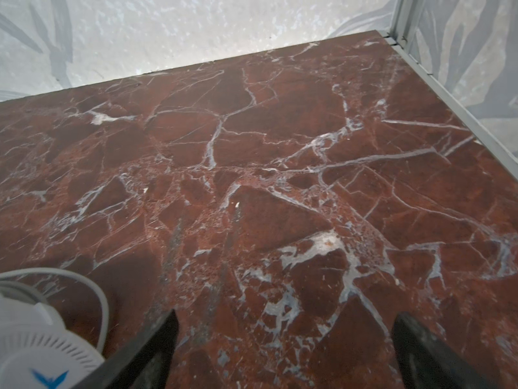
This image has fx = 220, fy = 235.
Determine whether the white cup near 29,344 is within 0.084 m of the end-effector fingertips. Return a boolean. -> False
